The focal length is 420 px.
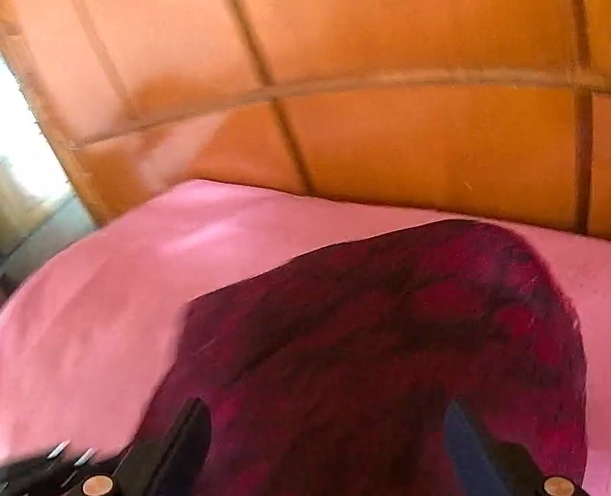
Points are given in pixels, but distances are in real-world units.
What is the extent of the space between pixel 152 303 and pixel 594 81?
1.621 feet

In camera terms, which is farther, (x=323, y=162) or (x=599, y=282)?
(x=323, y=162)

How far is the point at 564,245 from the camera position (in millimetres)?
307

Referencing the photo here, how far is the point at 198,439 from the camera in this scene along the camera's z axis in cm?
9.4

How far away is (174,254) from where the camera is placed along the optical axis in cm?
52.4

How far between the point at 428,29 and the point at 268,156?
0.30 m

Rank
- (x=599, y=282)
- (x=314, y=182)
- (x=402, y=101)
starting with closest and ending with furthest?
(x=599, y=282)
(x=402, y=101)
(x=314, y=182)

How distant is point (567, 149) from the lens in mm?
319

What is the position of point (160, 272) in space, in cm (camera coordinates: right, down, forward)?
(-18.0, 2.7, 50.2)

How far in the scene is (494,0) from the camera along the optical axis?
11.00 inches

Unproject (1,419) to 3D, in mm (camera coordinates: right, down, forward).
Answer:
(-387, 199, 394)

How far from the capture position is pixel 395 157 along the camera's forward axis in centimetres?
45.1

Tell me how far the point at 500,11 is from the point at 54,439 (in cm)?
57.6

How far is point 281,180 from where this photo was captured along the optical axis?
0.59 m

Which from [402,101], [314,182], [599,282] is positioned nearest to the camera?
[599,282]

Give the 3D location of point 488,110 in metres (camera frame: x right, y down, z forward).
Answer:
(0.164, -0.130, 0.346)

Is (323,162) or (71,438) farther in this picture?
(323,162)

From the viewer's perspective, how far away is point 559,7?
248 mm

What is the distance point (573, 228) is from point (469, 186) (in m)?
0.12

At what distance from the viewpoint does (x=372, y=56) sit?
0.38m

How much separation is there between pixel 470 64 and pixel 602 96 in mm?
121

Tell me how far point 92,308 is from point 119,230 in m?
0.18
